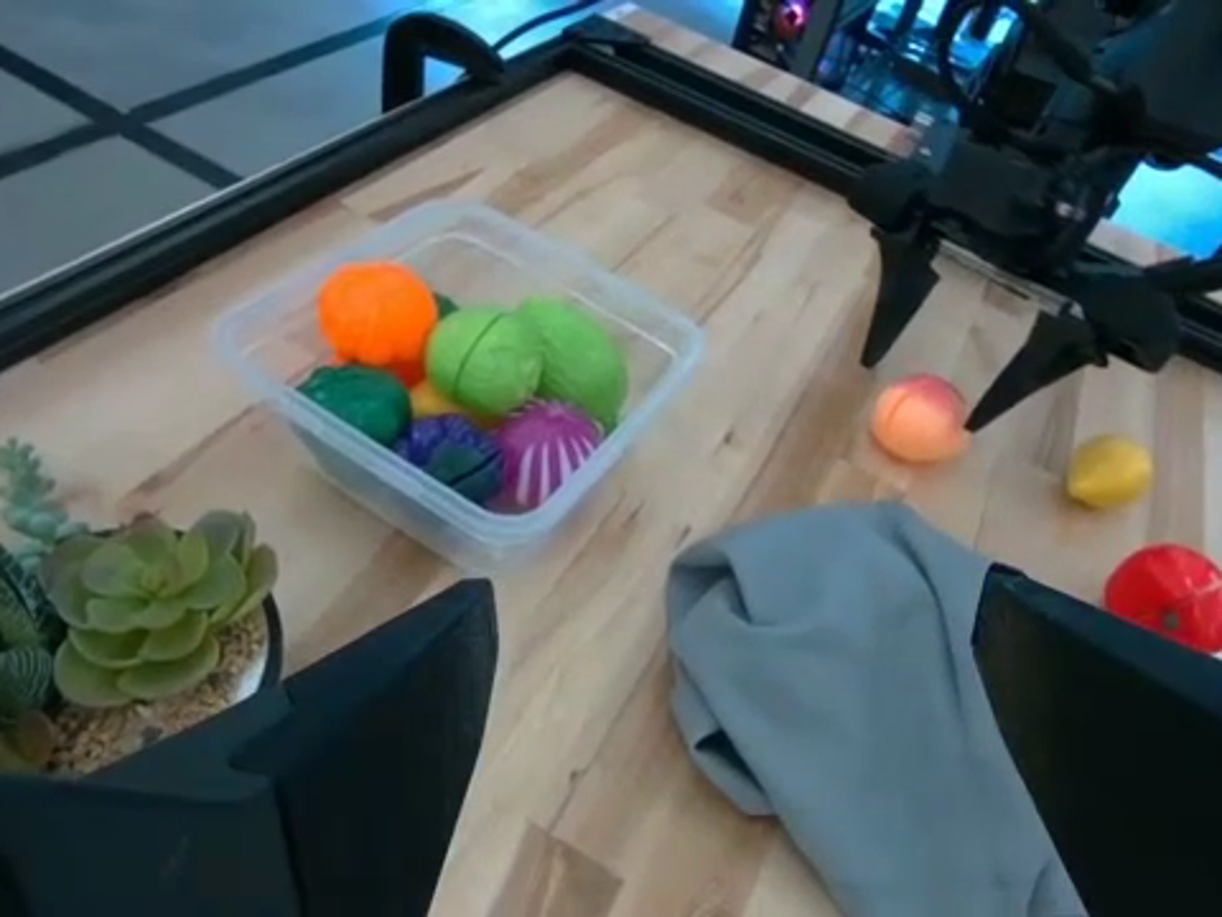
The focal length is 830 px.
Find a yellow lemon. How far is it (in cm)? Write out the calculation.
Location: (1108, 480)
Edges: (1067, 472), (1151, 472)
Size in pixels = 1151 - 1067 = 84 px
Physical size: about 4.6 cm
Depth = focal length * physical size / size in pixels = 830 * 4.6 / 84 = 45.5 cm
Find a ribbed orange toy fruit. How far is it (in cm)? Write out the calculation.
Location: (378, 304)
Edges: (319, 314), (436, 314)
Size in pixels = 436 - 319 = 117 px
Physical size: about 5.1 cm
Depth = focal length * physical size / size in pixels = 830 * 5.1 / 117 = 36.2 cm
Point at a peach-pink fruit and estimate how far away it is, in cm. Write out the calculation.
Location: (920, 416)
Edges: (871, 423), (967, 413)
Size in pixels = sqrt((967 - 871)^2 + (423 - 413)^2) = 97 px
Physical size: about 5.3 cm
Depth = focal length * physical size / size in pixels = 830 * 5.3 / 97 = 45.4 cm
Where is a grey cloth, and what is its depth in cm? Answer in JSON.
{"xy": [826, 597], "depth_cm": 33.7}
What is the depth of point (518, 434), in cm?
37.2
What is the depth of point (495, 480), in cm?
35.2
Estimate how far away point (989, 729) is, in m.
0.308
